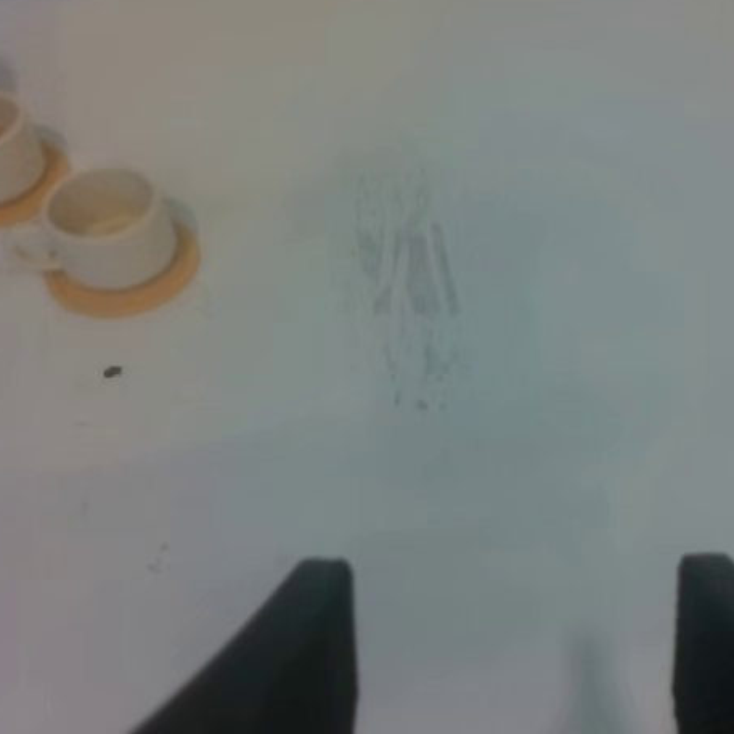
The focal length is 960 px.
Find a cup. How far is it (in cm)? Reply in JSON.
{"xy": [105, 228], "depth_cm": 49.5}
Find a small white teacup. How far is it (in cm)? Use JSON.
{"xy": [5, 164], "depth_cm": 49.8}
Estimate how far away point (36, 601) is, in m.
0.38
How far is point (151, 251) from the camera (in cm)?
47.0
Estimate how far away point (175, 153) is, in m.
0.56
